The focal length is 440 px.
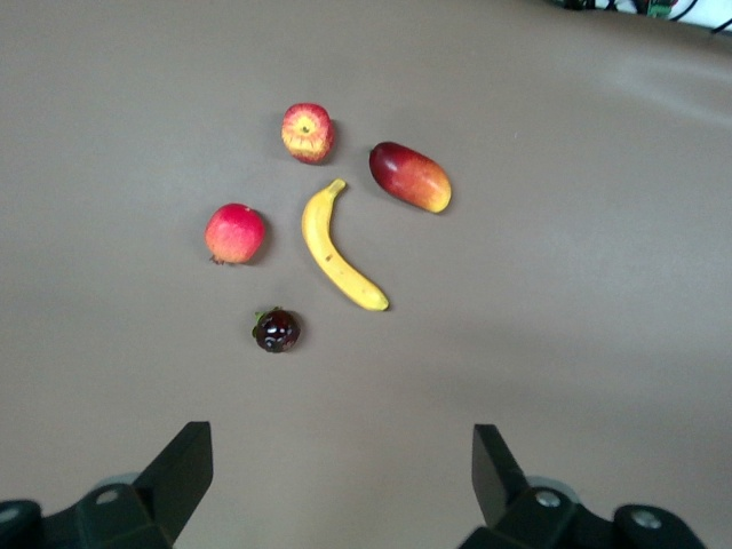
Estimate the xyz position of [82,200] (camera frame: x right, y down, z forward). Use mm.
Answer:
(-416, -114, 638)

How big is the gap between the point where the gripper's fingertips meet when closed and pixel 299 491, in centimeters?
56.5

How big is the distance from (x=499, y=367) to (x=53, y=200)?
0.691m

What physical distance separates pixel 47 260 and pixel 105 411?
0.239m

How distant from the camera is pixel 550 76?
0.608 meters

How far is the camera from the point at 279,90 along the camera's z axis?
24.42 inches

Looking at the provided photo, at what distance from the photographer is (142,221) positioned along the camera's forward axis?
638 millimetres

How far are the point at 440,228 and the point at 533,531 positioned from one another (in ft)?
1.817

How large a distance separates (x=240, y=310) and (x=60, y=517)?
55.0 cm

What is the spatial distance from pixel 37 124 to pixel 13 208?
128 mm

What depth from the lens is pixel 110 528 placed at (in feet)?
0.299

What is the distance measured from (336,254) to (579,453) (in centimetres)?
45.5

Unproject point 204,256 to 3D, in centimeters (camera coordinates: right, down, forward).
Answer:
(-23.9, -3.3, 63.9)

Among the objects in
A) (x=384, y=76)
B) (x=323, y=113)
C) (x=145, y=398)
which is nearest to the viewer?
(x=323, y=113)

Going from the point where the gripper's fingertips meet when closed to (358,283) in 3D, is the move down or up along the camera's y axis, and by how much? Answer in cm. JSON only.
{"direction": "up", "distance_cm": 5.7}

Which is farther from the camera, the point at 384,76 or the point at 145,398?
the point at 145,398

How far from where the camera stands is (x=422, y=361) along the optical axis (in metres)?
0.641

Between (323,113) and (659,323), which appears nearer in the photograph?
(323,113)

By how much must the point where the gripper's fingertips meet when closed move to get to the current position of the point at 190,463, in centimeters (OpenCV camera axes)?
(-4.4, -0.6, -3.1)

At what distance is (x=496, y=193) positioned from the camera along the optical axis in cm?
62.1

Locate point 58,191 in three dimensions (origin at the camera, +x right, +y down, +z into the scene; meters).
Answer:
(-0.451, -0.128, 0.638)

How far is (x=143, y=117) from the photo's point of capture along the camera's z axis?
62.8 cm

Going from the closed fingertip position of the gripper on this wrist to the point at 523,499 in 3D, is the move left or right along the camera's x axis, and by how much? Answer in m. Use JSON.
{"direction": "right", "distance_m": 0.048}

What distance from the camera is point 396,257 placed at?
63.2 centimetres

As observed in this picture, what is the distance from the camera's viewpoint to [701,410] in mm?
632

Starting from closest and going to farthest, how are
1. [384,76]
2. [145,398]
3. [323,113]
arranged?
[323,113] → [384,76] → [145,398]
